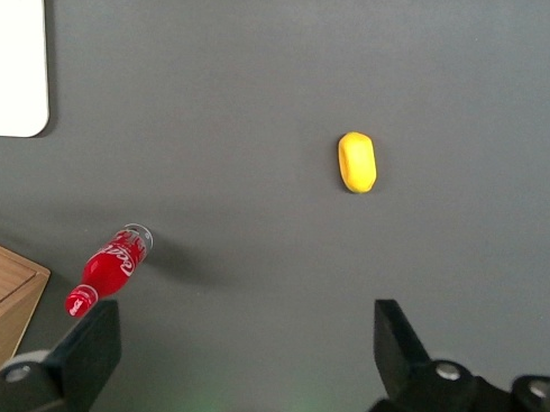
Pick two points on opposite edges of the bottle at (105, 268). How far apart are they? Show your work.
Actual span ≈ 5.0 cm
Edges: (92, 256), (122, 285)
Span in the image = sqrt((122 - 92)^2 + (285 - 256)^2) = 42 px
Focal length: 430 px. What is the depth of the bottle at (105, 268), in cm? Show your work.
Depth = focal length * actual span / span in the image = 430 * 5.0 / 42 = 51.2 cm
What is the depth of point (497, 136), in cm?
59.4
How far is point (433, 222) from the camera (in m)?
0.619
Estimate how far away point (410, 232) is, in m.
0.623
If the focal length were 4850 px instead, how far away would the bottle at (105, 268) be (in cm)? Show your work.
Depth = focal length * actual span / span in the image = 4850 * 5.0 / 42 = 577.4 cm
